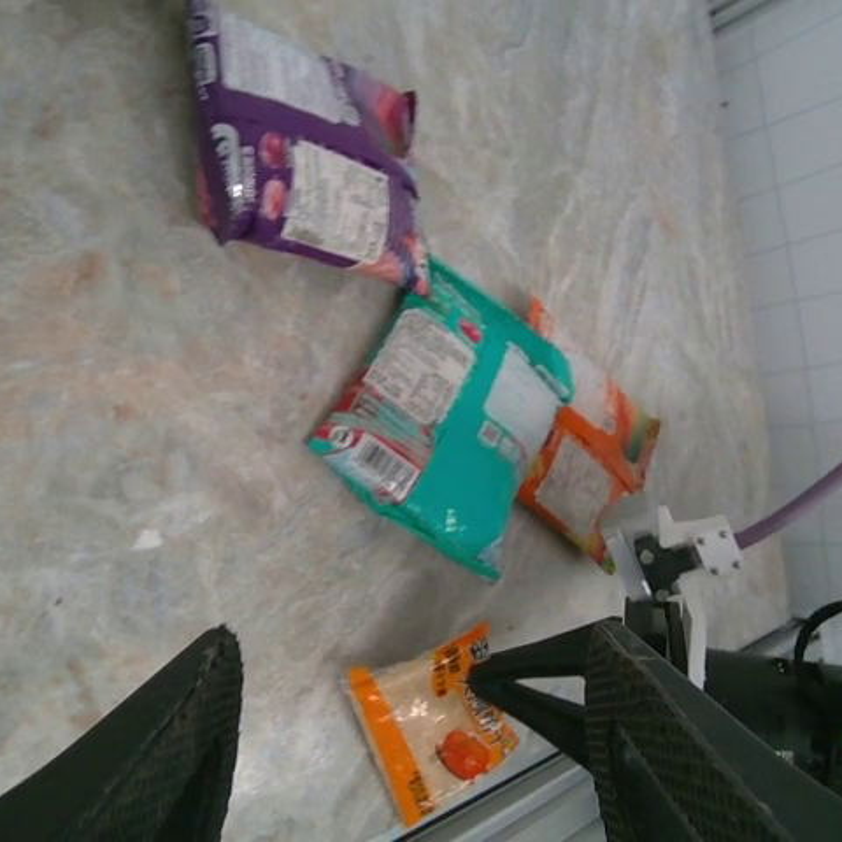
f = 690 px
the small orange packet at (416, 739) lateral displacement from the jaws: 4 millimetres to the right
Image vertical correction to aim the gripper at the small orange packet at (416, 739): down
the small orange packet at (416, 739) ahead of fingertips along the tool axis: 167 millimetres
